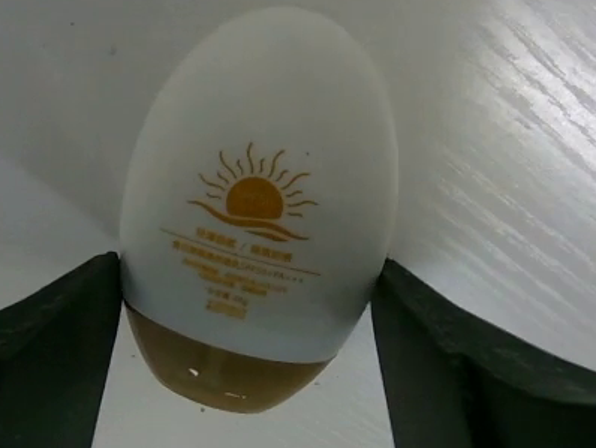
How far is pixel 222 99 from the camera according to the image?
0.119 metres

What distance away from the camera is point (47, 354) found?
0.324 ft

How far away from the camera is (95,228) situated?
0.154 m

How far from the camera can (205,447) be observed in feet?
0.619

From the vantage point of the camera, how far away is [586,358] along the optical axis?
157 millimetres

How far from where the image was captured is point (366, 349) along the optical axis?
0.164 metres

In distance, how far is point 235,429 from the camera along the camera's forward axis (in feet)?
0.601

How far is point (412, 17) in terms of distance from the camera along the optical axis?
121 millimetres

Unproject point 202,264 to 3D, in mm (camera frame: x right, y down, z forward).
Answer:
(-21, 9, 127)

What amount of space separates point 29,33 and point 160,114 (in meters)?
0.037

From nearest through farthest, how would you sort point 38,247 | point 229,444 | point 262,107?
point 262,107
point 38,247
point 229,444

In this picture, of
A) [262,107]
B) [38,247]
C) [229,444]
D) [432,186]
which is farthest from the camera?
[229,444]

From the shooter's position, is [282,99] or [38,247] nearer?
[282,99]

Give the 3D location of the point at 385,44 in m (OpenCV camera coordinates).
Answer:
(0.019, -0.038, 0.125)

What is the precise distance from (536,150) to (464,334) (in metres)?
0.058

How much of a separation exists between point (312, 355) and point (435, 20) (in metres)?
0.079

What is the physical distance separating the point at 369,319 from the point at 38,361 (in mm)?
88

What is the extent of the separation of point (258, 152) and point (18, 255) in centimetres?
8.6

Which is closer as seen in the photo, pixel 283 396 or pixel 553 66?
pixel 553 66

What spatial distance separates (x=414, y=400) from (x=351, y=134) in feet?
0.175

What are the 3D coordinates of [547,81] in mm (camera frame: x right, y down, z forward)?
(53, -30, 125)

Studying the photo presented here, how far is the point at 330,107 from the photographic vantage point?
0.120 meters
